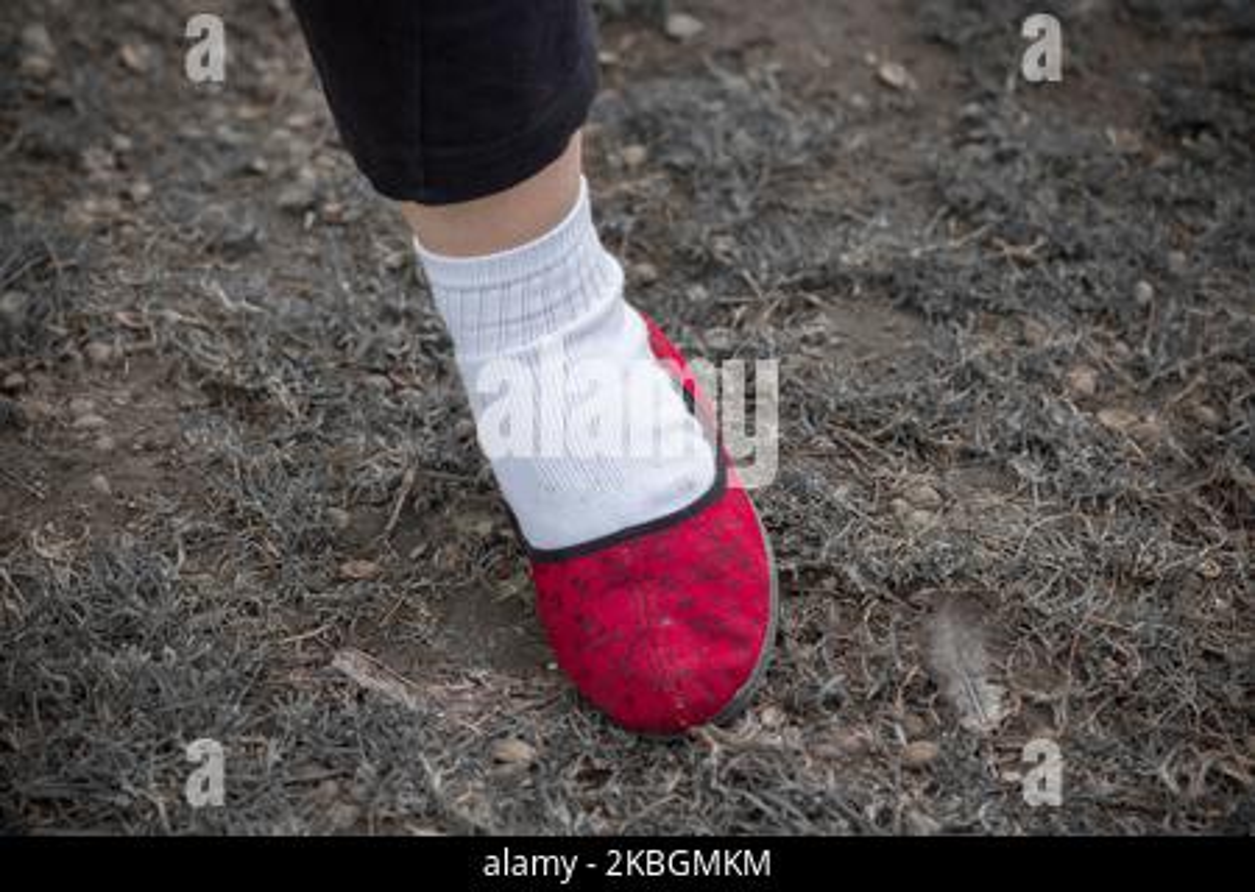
The real-world width of the red slipper at (x=667, y=600) is close to 9.5 centimeters.
The 3D distance between the white sock at (x=564, y=386) and the red slipper at (x=667, y=600) comes to 9.3 centimeters.
The width of the white sock at (x=564, y=386) is 7.3 centimeters.
In this image, the depth of the white sock at (x=564, y=386) is roughly 77.3 centimeters.
